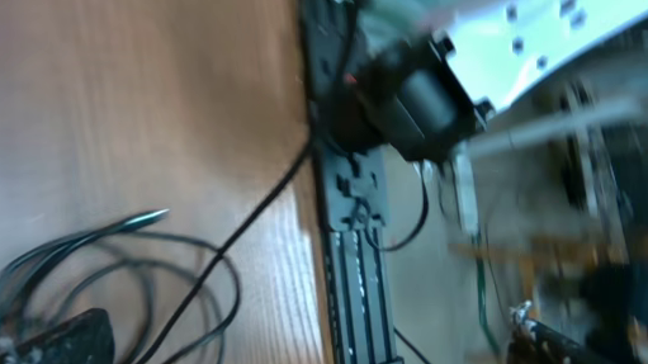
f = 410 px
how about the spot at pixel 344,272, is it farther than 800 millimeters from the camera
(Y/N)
N.
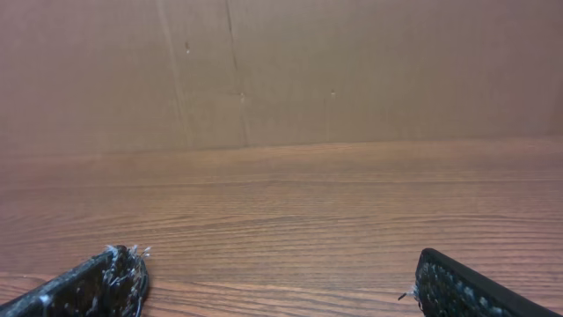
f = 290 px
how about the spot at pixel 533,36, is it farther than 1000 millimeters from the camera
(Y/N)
N.
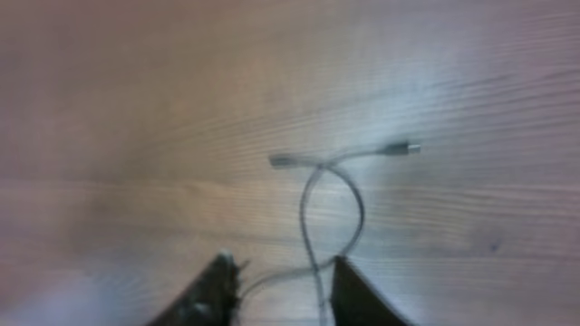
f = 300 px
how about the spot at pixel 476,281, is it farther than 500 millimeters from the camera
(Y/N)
N.
